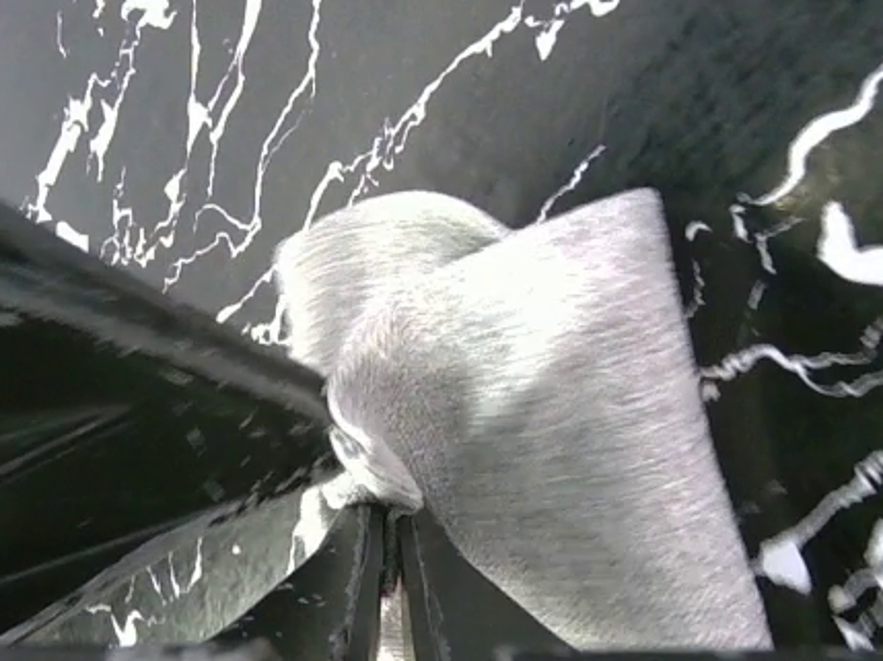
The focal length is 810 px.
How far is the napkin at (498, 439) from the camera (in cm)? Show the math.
Physical size ≈ 5.8 cm
Opposite edges: (345, 479), (698, 389)
Size in the image = √((698 - 345)² + (479 - 389)²) = 364 px
Depth = focal length × physical size / size in the image = 810 × 5.8 / 364 = 12.9 cm
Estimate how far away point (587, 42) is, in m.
0.14
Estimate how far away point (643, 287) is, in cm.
12.7
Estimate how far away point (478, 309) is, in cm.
13.1
